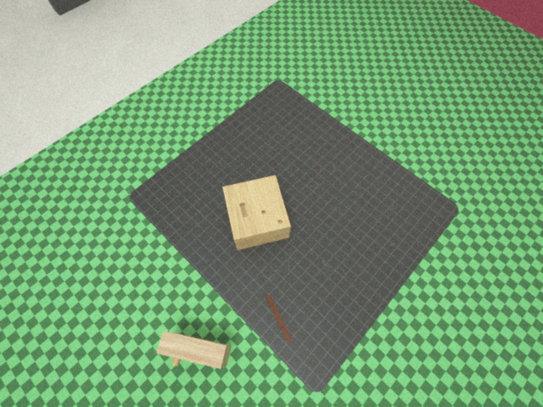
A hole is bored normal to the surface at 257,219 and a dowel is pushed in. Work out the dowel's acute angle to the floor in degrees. 90
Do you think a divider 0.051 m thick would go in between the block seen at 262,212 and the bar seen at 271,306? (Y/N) Y
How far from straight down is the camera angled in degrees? 25
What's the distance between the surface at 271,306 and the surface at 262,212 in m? 0.141
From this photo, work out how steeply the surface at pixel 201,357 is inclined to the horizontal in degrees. 0
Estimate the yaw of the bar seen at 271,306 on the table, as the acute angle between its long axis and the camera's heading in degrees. 28
